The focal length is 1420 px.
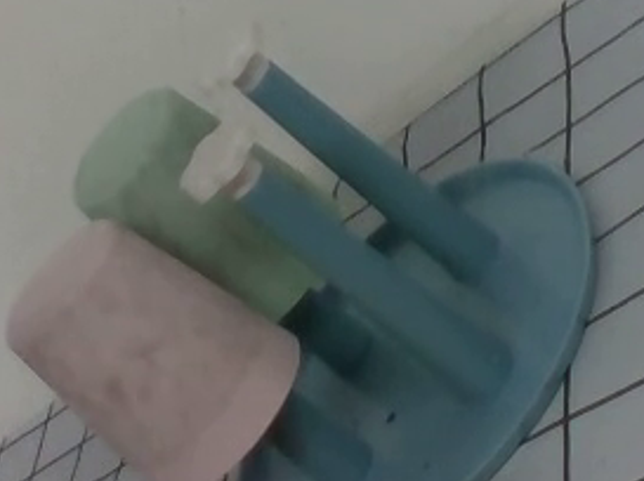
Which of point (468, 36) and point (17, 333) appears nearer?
point (17, 333)

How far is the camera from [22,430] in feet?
2.331

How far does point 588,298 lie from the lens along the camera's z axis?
1.379 feet

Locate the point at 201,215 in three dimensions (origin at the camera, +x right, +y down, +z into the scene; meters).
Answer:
(-0.037, -0.008, 0.434)

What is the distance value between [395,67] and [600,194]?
141mm

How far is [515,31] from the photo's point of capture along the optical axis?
553 mm

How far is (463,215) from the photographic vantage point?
1.524 ft

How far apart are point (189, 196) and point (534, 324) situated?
111mm

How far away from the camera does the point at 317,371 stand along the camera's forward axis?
0.503 m

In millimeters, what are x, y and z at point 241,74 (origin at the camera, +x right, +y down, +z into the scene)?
(-25, -52, 442)

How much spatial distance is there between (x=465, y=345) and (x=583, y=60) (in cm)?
13.9

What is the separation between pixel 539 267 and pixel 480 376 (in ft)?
0.146

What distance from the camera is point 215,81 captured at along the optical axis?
444 millimetres

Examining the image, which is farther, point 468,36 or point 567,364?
point 468,36

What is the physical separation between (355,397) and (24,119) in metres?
0.206

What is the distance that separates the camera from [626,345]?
402 millimetres

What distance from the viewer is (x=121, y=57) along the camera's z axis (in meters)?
0.573

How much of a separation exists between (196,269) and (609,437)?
0.443ft

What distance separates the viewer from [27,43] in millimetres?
570

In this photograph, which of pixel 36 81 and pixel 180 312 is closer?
pixel 180 312

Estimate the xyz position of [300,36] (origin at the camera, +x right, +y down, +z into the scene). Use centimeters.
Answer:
(-0.8, -8.0, 56.3)
